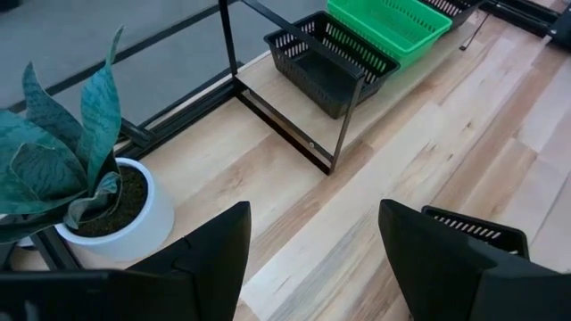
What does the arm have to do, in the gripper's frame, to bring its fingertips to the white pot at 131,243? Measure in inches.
Left 6.8 inches, down 4.9 inches, forward 6.1 inches.
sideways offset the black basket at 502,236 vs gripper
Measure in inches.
Right 9.1 inches.
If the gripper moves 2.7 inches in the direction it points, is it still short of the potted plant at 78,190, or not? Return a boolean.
True
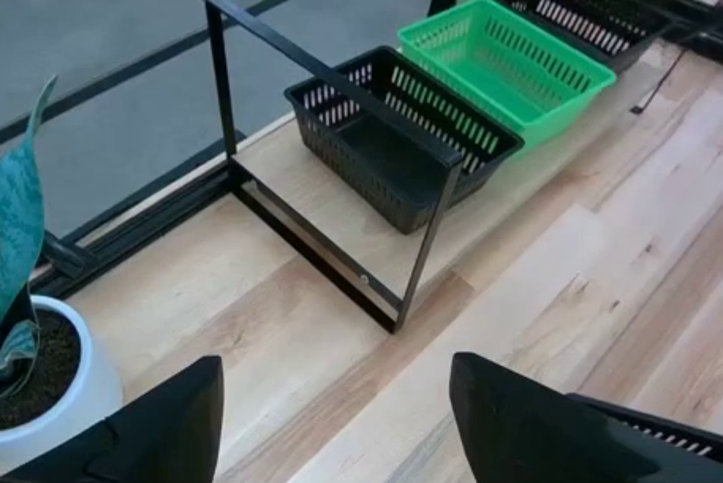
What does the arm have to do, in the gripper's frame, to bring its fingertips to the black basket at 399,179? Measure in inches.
Right 2.7 inches, up 0.1 inches, forward 11.1 inches.
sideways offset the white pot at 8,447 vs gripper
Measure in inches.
Left 6.7 inches.
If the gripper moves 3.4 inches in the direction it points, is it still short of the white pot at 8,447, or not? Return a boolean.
True
